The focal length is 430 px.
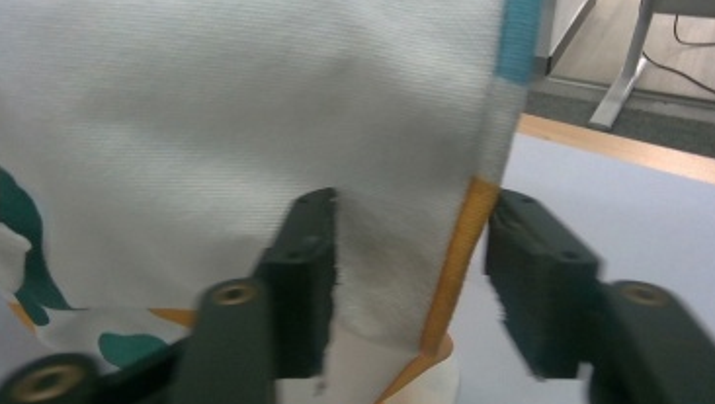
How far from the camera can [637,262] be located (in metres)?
0.29

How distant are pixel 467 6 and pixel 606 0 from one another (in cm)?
248.3

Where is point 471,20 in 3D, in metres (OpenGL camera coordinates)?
(0.029, 0.046, -0.105)

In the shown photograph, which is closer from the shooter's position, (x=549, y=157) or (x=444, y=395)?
(x=444, y=395)

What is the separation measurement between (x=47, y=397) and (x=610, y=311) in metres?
0.08

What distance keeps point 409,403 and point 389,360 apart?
8.7 cm

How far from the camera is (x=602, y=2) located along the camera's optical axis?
6.654ft

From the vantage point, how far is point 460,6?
0.345 feet

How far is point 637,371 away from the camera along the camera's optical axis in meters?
0.05

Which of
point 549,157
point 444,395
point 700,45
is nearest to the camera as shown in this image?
point 444,395

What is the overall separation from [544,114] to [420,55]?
5.135 feet

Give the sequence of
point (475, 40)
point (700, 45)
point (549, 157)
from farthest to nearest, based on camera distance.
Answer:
point (700, 45) > point (549, 157) > point (475, 40)

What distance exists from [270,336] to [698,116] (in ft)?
6.02

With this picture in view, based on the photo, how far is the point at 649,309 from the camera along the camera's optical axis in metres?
0.06

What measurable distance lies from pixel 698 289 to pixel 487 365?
15.0 centimetres

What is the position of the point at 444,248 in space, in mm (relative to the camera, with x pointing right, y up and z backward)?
(21, -11, -100)

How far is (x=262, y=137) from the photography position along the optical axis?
0.428 feet

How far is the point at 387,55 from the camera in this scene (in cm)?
11.1

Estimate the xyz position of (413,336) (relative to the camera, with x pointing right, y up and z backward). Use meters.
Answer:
(0.016, -0.038, -0.118)

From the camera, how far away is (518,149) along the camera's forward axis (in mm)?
387

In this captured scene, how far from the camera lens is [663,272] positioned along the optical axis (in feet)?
0.91

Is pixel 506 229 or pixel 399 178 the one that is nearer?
pixel 506 229

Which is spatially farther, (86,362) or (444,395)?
(444,395)
